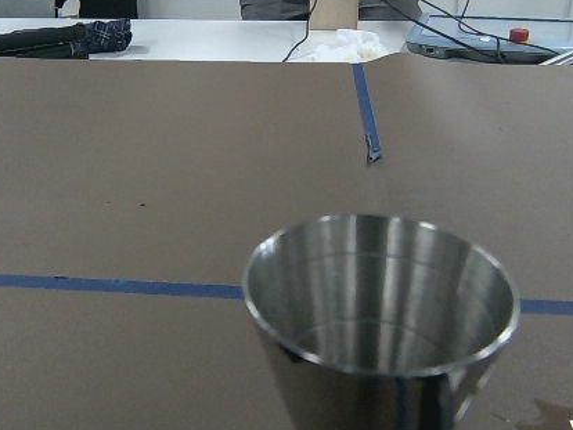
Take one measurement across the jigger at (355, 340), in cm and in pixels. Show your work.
True size ≈ 4.4 cm
Opposite edges: (262, 340), (508, 340)
Apparent size = 508 - 262 = 246 px
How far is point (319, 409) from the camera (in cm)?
12.0
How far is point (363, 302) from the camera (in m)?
0.144
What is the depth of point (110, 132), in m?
0.503
